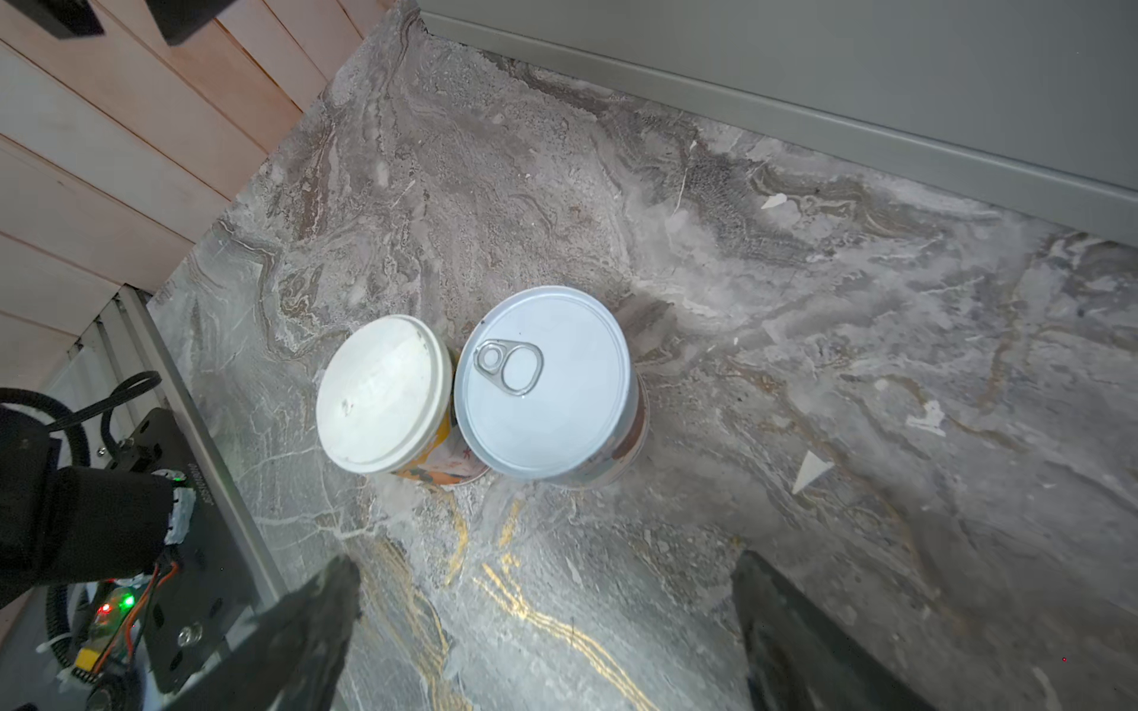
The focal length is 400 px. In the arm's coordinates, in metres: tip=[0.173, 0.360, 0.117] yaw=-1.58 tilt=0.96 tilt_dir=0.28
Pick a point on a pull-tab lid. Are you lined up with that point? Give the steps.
Pull-tab lid: at (543, 381)
Spot straight below the gripper: (621, 560)
Error right in the image ≈ -0.014 m
Error up in the image ≈ 0.061 m
Image right, in the arm's axes = (cos(yaw), sin(yaw)) = (cos(-1.58), sin(-1.58)) = (-0.009, -1.000)
Image up, in the arm's axes = (-sin(yaw), cos(yaw)) = (1.000, -0.009)
Move = error right × image right + error up × image up = -0.014 × (-0.009, -1.000) + 0.061 × (1.000, -0.009) = (0.061, 0.013) m
New position = tip + move = (0.173, 0.360) + (0.061, 0.013) = (0.234, 0.373) m
Length of the move = √(0.061² + 0.013²) = 0.062 m
Lined up (within 0.02 m)? 0.062 ≥ 0.02, so no
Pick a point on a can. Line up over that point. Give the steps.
Can: at (385, 413)
Spot straight below the gripper: (621, 560)
Error right in the image ≈ -0.077 m
Error up in the image ≈ 0.052 m
Image right, in the arm's axes = (cos(yaw), sin(yaw)) = (cos(-1.58), sin(-1.58)) = (-0.009, -1.000)
Image up, in the arm's axes = (-sin(yaw), cos(yaw)) = (1.000, -0.009)
Move = error right × image right + error up × image up = -0.077 × (-0.009, -1.000) + 0.052 × (1.000, -0.009) = (0.053, 0.077) m
New position = tip + move = (0.173, 0.360) + (0.053, 0.077) = (0.226, 0.437) m
Length of the move = √(0.053² + 0.077²) = 0.093 m
Already lined up (within 0.02 m)? 0.093 ≥ 0.02, so no
